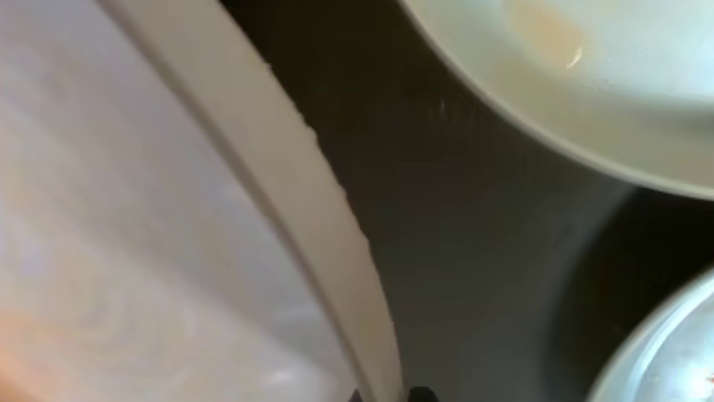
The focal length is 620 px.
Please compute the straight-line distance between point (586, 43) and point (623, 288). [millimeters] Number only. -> 72
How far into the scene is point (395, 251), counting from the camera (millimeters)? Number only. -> 191
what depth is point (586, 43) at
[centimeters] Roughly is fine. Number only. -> 15
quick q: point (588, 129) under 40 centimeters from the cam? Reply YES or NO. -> YES
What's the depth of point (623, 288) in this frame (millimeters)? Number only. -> 175
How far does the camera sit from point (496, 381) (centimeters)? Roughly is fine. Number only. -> 20
